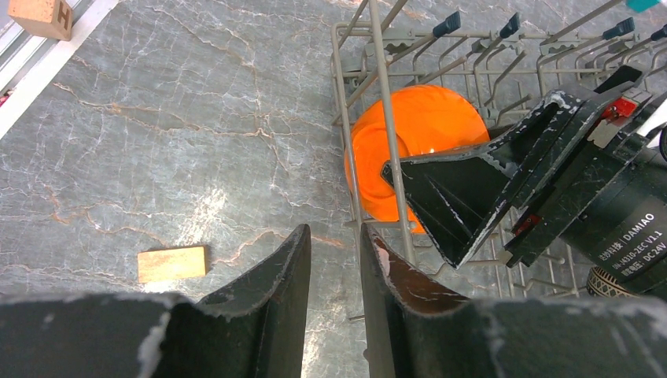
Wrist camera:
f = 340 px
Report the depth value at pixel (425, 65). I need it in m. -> approximately 0.38 metres
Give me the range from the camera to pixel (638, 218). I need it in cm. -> approximately 14 centimetres
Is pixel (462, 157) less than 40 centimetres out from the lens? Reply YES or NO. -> YES
